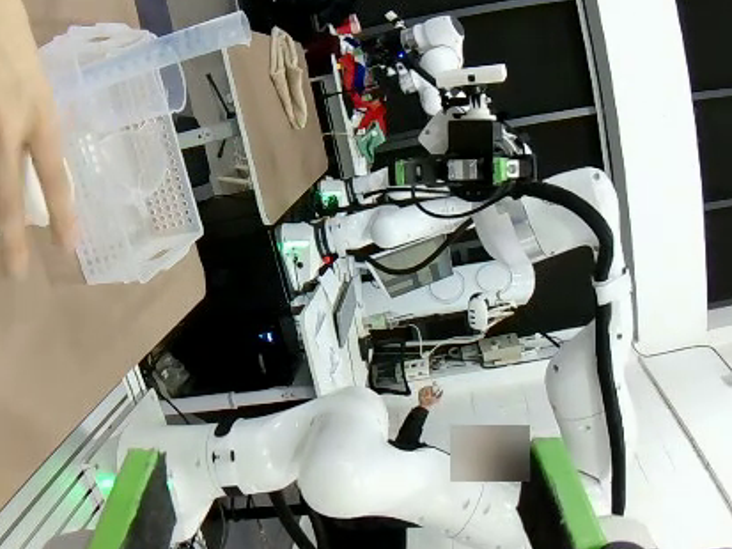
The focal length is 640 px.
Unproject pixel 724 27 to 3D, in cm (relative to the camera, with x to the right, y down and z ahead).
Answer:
(281.0, -193.5, 422.6)

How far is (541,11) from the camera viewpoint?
4.620 meters

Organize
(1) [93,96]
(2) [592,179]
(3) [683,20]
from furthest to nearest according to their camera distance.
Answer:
(3) [683,20] > (2) [592,179] > (1) [93,96]

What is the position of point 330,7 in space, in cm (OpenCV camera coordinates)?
(-23.5, -183.0, 414.2)

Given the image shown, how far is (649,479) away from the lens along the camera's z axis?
3393 mm

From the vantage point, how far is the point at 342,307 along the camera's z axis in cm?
251.9

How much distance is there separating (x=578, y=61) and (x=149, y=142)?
4.614 meters

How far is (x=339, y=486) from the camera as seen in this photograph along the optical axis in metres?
0.767

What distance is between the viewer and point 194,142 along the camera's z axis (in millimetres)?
1902

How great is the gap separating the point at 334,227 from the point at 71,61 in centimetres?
143.9

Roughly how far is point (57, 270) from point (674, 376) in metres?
4.609

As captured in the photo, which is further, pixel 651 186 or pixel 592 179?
pixel 651 186

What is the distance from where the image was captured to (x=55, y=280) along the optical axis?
61.7 centimetres

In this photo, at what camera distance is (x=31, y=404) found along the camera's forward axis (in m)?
0.539

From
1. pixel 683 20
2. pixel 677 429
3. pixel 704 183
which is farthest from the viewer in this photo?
pixel 704 183

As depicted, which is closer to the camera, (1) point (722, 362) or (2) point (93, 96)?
(2) point (93, 96)

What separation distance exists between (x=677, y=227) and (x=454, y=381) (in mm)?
2153

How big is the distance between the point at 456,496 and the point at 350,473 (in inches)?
6.17

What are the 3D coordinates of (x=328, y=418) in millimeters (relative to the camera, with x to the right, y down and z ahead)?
(-50, 194, 848)

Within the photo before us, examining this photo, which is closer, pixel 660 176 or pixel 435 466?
pixel 435 466

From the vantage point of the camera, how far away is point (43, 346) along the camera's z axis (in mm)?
576

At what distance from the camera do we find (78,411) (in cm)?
61.4

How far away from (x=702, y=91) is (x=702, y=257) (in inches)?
52.10
